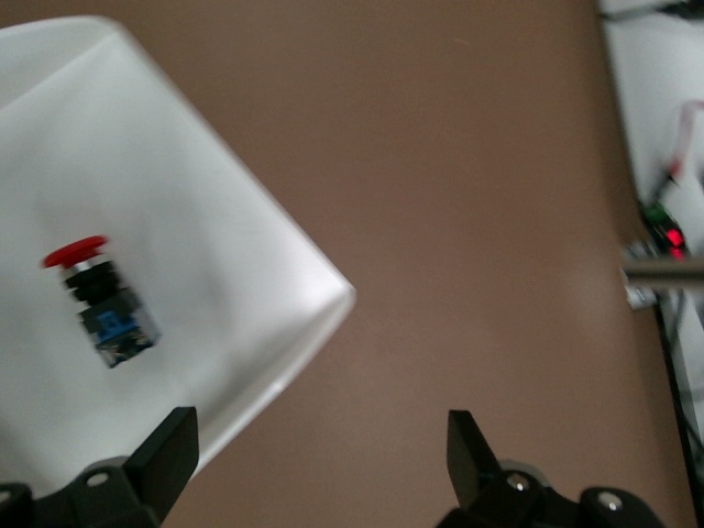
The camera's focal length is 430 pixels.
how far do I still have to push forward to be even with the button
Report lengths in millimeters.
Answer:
114
